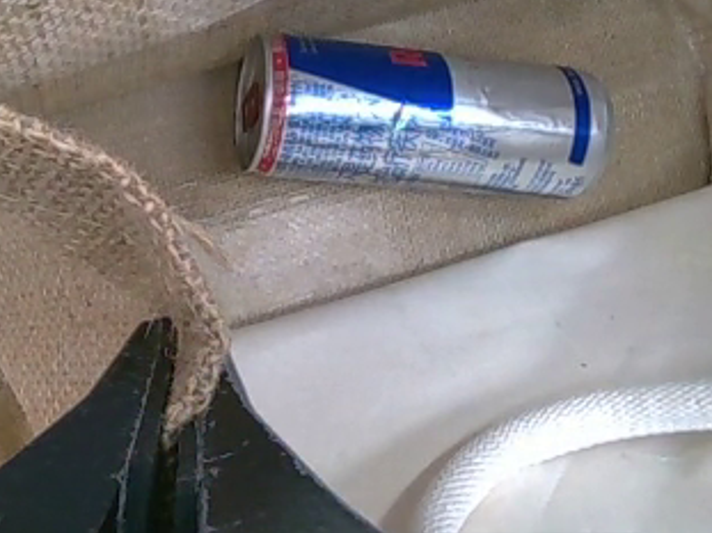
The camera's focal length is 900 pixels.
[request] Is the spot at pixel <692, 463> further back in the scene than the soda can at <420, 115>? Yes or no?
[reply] Yes
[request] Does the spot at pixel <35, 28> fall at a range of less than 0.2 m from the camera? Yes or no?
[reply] Yes
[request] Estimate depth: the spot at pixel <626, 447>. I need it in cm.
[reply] It's roughly 38.6 cm from the lens.
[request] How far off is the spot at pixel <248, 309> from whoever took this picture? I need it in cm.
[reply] 34.1 cm or so.
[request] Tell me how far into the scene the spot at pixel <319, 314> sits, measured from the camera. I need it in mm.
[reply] That's 350 mm.
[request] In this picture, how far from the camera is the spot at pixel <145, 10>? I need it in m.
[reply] That's 0.143 m.
